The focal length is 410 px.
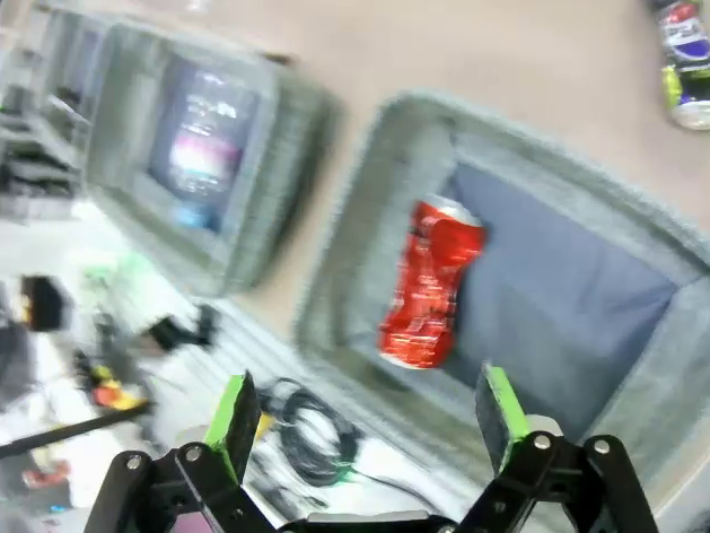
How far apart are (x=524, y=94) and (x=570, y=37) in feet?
0.225

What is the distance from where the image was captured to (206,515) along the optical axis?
2.79 inches

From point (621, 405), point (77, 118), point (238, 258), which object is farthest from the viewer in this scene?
point (77, 118)

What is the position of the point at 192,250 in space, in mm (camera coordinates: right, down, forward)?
(-179, -19, 427)

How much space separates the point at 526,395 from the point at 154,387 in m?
0.752

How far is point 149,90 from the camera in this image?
45.4 cm

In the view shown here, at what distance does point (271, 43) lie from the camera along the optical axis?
397 millimetres

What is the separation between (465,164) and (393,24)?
0.514 ft

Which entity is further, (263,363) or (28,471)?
(28,471)

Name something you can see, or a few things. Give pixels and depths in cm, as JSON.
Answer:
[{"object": "Can basket", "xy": [350, 233], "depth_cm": 30.9}]

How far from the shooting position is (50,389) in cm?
80.4

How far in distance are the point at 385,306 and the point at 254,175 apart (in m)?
0.155

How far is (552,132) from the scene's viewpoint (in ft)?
0.931

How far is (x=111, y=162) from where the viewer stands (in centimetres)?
46.8

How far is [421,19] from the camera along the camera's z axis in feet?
1.057

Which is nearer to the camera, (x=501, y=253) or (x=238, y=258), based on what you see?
(x=501, y=253)

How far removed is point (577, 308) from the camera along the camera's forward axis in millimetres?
276

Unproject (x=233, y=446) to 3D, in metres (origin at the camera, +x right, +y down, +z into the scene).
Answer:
(-0.033, 0.049, 0.101)
